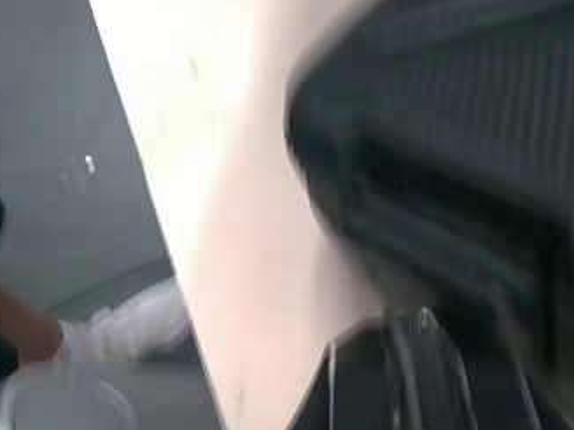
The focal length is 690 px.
Q1. Depth of the latch near x=443, y=235 from the viewer?
A1. about 8 cm

Q2. Depth-wise, how much farther is pixel x=259, y=383 than pixel x=405, y=411?
A2. about 6 cm

Q3. Find the distance between the latch near x=443, y=235 and pixel x=329, y=369.
A3. about 2 cm

Q4. From this vantage point, how far off is pixel x=384, y=84?
A4. about 8 cm

Q5. Estimate how far pixel x=259, y=383 lies from pixel x=405, y=411 in the physical scene.
A5. about 6 cm

Q6. Depth reading at pixel x=406, y=350?
A6. about 7 cm

Q7. How far off is pixel x=522, y=240 from whoever took this picture?
A7. about 7 cm

